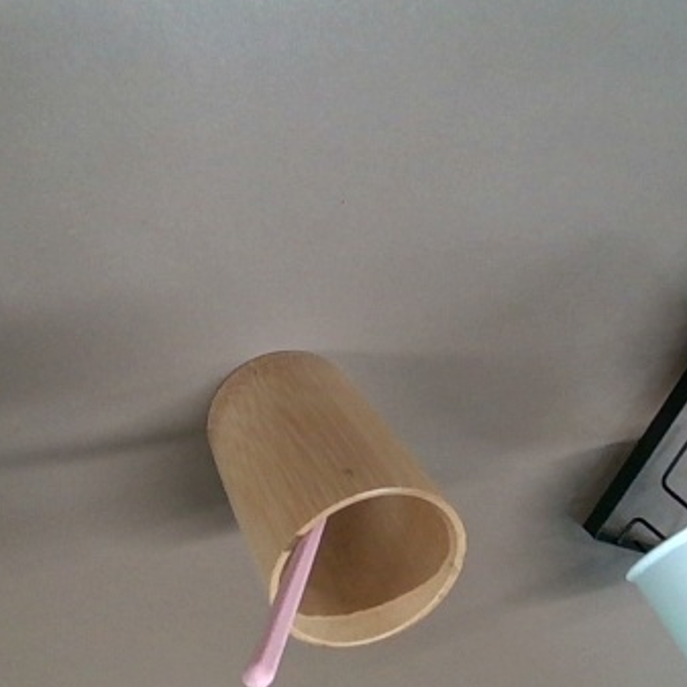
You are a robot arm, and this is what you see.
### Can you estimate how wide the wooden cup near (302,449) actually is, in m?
Around 0.073 m across.

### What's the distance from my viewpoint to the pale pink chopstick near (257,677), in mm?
214 mm, roughly.

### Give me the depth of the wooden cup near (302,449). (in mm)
Looks like 319 mm.

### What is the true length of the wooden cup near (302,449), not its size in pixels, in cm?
Probably 14.3 cm.

